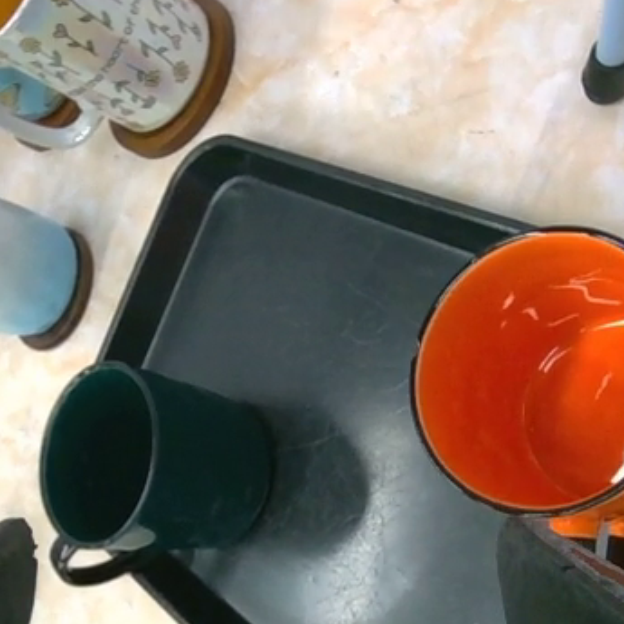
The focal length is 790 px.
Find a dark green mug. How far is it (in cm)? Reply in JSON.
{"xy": [198, 453], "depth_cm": 36.0}
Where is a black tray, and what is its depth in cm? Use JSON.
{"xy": [299, 261], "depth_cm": 41.8}
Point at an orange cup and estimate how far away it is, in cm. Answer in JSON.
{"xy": [570, 366], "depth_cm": 30.8}
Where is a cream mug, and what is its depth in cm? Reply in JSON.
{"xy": [113, 46], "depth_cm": 42.9}
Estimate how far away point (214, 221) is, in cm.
46.7
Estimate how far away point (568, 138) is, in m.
0.332
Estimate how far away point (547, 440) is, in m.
0.309
